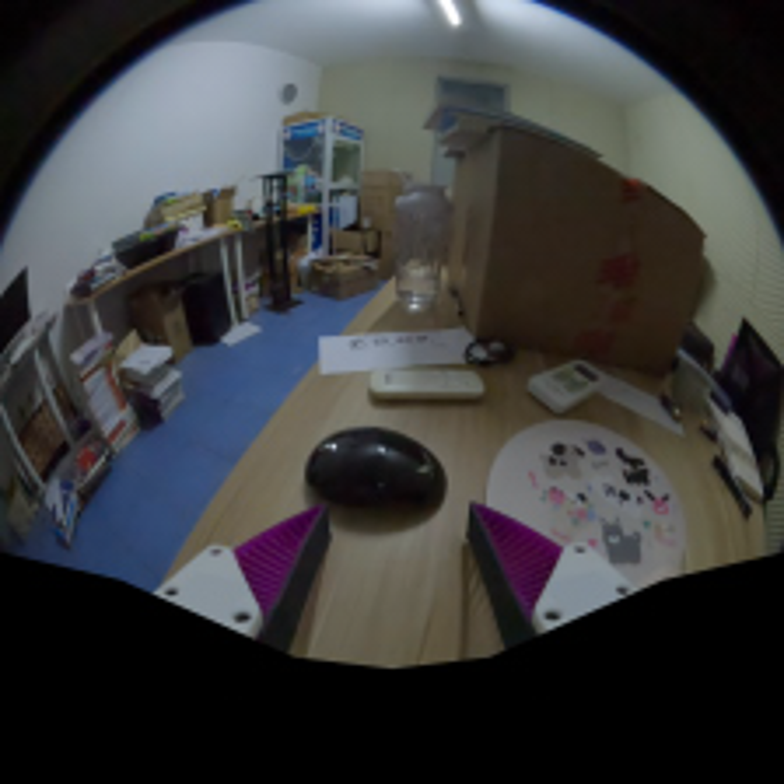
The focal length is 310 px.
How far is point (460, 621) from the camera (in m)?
0.143
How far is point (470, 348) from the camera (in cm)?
39.9
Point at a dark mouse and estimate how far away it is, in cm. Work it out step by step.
Location: (358, 467)
Endpoints: (309, 467), (439, 467)
Apparent size = 439 - 309 = 130 px
Actual size ≈ 9.4 cm
Distance from the camera = focal length × actual size / apparent size = 310 × 9.4 / 130 = 22.4 cm
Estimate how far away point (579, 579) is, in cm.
6.9
